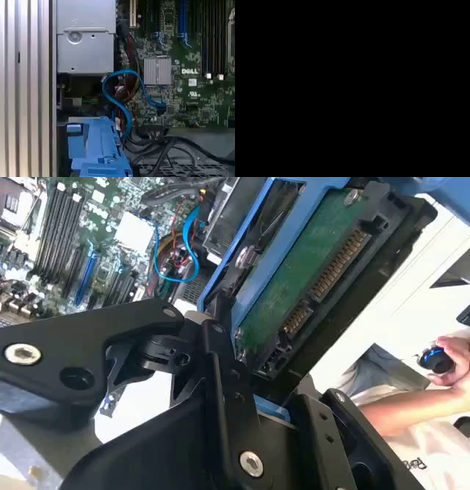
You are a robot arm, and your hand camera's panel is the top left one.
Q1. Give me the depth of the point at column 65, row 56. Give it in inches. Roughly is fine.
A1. roughly 12 inches

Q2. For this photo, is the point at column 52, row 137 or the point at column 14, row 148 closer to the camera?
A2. the point at column 52, row 137

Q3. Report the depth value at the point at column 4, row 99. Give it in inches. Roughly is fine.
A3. roughly 18 inches

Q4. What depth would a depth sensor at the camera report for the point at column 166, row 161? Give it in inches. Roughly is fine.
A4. roughly 19 inches

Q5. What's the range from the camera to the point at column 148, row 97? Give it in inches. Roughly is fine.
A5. roughly 18 inches

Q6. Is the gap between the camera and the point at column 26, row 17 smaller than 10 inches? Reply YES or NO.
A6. NO

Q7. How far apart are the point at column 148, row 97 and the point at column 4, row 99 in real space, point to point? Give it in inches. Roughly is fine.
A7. roughly 9 inches

